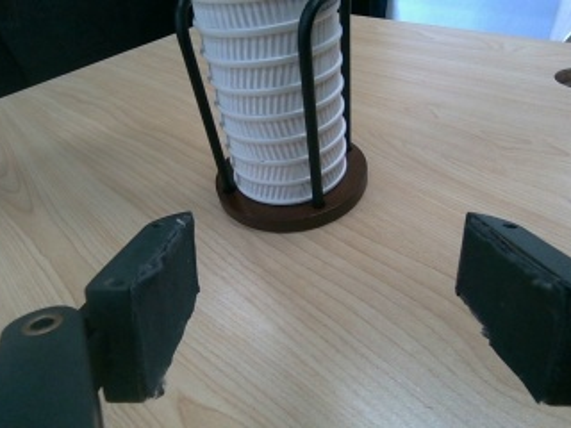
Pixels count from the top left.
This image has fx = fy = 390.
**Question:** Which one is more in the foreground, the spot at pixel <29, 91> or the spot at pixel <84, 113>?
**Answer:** The spot at pixel <84, 113> is closer to the camera.

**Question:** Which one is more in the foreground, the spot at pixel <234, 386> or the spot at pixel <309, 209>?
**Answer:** The spot at pixel <234, 386> is closer to the camera.

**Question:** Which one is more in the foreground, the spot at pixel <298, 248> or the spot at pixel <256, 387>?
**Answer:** The spot at pixel <256, 387> is closer to the camera.

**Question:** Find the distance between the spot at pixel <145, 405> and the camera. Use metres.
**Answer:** The depth is 0.174 m.

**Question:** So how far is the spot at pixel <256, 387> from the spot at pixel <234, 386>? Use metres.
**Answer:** Approximately 0.010 m.

